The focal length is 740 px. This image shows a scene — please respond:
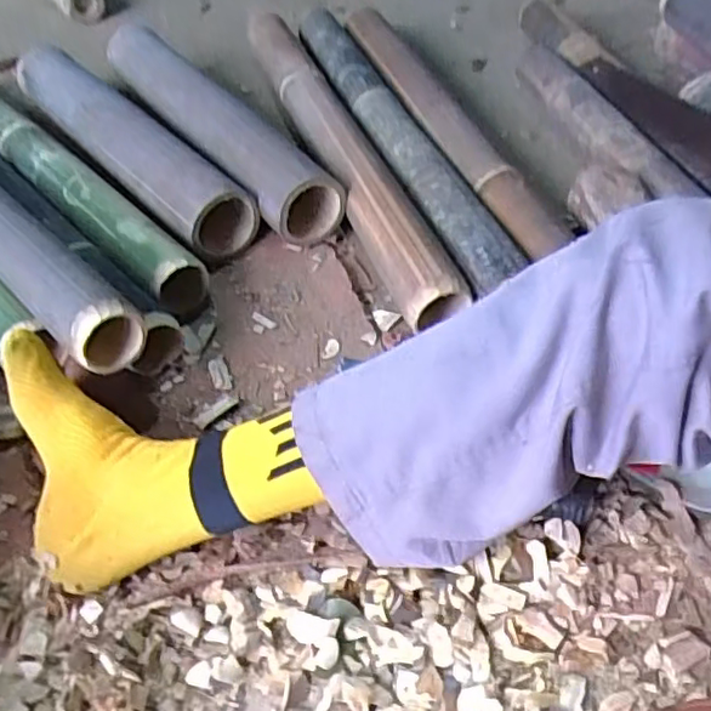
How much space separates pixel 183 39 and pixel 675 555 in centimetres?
101.1

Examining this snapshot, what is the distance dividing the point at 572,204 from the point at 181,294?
379mm

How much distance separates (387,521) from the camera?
0.461 metres

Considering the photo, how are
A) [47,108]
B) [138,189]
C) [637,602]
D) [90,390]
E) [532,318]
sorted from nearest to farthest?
[532,318], [637,602], [90,390], [138,189], [47,108]

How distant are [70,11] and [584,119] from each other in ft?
2.885

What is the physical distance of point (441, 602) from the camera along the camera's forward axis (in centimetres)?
49.5

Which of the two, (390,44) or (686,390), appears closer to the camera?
(686,390)

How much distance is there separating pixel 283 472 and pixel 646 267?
0.811 feet

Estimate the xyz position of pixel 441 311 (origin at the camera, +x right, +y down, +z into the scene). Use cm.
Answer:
(7.3, -3.8, 63.2)

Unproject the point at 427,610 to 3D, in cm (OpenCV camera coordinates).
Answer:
(4.9, 17.2, 49.7)

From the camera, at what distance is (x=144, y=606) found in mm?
488

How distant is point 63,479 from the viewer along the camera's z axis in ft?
1.648

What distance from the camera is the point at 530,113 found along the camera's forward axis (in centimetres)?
89.6

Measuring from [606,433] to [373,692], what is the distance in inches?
8.43

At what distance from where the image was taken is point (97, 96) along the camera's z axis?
872 millimetres

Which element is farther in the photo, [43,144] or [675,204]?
[43,144]

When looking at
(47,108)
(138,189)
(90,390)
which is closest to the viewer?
(90,390)

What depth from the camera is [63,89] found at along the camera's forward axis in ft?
2.922

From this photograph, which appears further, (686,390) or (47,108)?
(47,108)

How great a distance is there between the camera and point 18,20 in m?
1.263

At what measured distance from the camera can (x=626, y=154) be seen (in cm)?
74.0

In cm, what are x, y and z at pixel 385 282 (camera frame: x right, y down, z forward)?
(2.8, -6.9, 69.4)

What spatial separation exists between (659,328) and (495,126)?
0.598 metres
